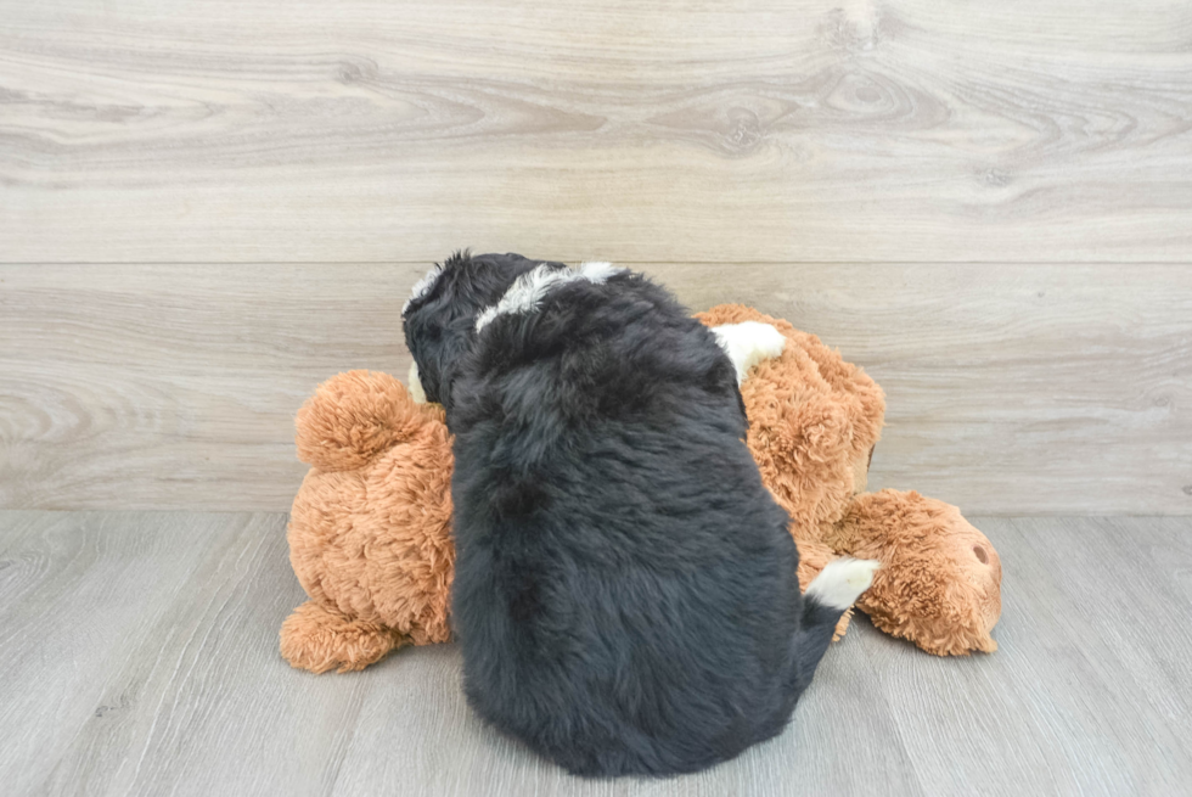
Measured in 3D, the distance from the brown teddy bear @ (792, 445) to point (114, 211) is 54 centimetres.
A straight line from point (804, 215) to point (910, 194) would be 8 centimetres long.
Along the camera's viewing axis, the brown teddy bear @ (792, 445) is 69 centimetres out.
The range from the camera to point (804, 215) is 80 centimetres.
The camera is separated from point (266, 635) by 75 centimetres.
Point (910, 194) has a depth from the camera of 80 centimetres.
